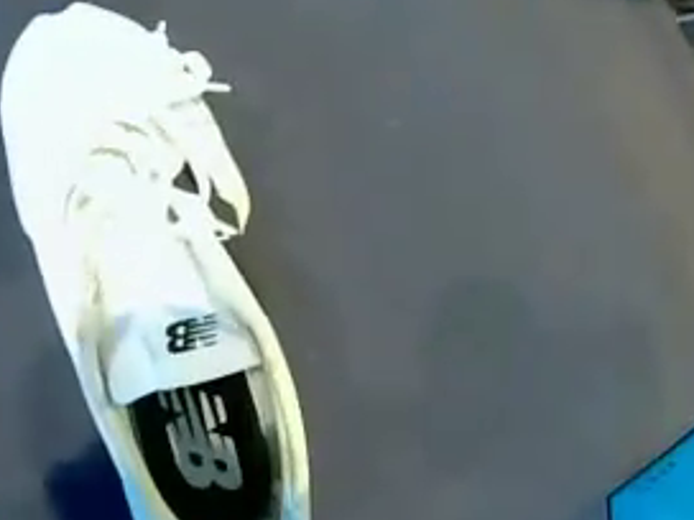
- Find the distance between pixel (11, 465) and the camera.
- I'd say 22.5 cm.
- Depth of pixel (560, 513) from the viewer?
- Pixel (560, 513) sits about 33.4 cm away.
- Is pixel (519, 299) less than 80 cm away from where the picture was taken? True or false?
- True
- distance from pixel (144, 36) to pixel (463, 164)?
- Somewhere around 20.5 cm.
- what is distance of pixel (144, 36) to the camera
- Estimated at 22.3 cm.
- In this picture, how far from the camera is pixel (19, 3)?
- 26.6 cm.
